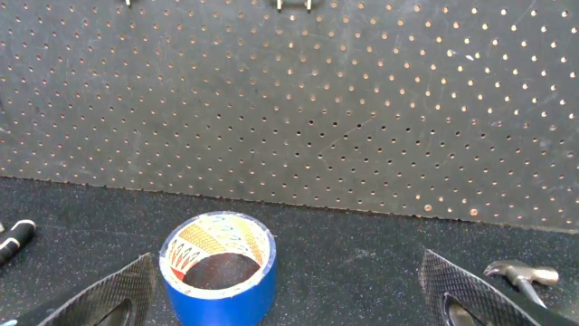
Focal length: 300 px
Lining my fingers up with the blue tape roll @ (217, 267) takes a sideways move of 0.07 m left.
From the wrist cam's viewpoint, getting the tool on the blue tape roll @ (217, 267) means going down.
The along-axis distance from the fingertips to the blue tape roll @ (217, 267) works out to 0.13 m.
